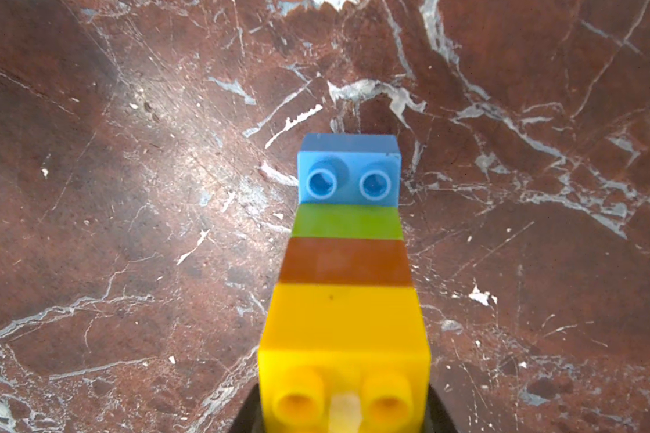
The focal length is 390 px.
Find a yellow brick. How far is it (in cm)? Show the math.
Position in the image: (342, 345)
Endpoints: (262, 402), (424, 402)
Apparent size = 424 - 262 = 162 px
Real size ≈ 3.2 cm
Depth = focal length · real size / apparent size = 390 · 3.2 / 162 = 7.7 cm
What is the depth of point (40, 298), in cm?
21.8
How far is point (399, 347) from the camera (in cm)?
7.5
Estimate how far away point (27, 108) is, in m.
0.18
